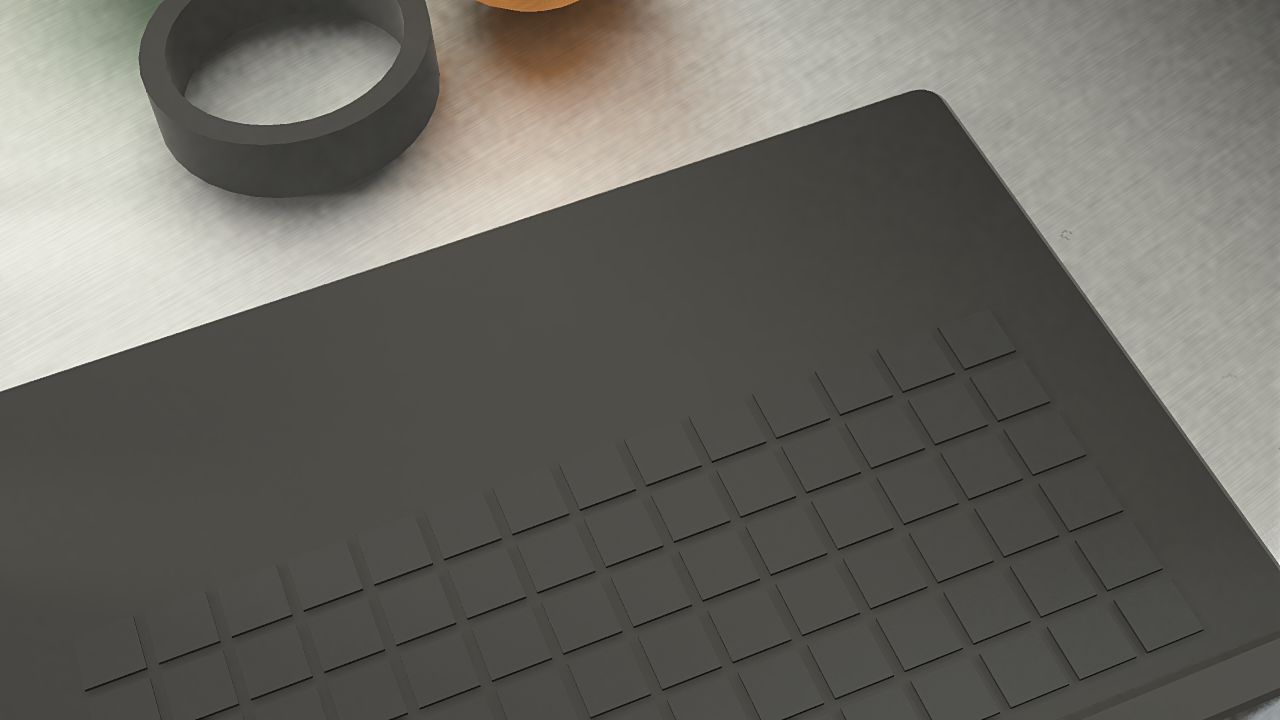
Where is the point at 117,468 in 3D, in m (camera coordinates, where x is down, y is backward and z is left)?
(0.030, -0.502, 0.142)

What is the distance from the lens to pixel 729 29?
24.10 inches

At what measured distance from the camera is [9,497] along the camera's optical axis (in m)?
0.50

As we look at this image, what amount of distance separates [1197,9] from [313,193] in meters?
0.29

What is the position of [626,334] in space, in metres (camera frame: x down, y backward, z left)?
(-0.007, -0.522, 0.004)

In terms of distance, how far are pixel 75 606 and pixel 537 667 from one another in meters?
0.12

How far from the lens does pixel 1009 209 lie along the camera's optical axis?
0.54m

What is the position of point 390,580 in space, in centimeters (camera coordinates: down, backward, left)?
(5.7, -47.8, 6.5)

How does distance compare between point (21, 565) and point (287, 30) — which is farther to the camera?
point (287, 30)

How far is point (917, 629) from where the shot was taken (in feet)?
1.51

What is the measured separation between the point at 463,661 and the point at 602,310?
11.6 centimetres

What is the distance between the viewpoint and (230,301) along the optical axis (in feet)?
1.81

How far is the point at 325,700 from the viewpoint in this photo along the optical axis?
0.46 metres

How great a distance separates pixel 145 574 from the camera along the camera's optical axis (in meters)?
0.48

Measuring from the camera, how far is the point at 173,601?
0.48 m

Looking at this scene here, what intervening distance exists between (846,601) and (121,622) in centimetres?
18.5

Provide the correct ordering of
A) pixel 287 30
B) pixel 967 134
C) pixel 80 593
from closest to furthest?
pixel 80 593, pixel 967 134, pixel 287 30

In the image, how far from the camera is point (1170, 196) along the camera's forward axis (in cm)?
56.0

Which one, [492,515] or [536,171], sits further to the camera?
[536,171]

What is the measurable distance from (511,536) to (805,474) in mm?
80

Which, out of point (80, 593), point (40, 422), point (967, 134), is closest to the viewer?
point (80, 593)

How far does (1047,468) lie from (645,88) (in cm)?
19.2
